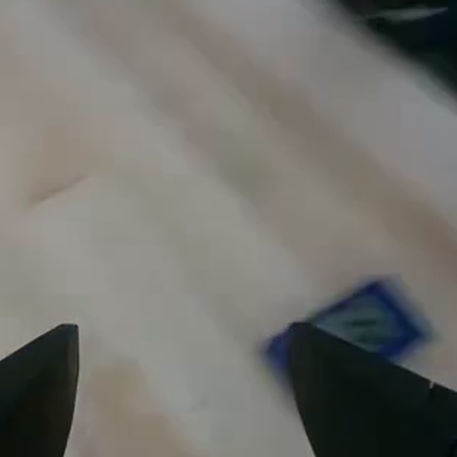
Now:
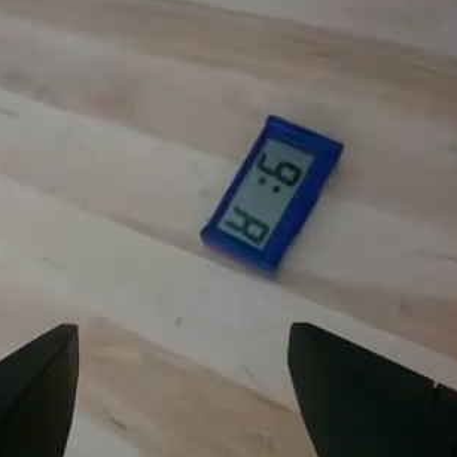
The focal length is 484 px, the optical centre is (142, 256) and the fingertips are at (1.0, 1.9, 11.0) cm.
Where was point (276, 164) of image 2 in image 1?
[360, 319]
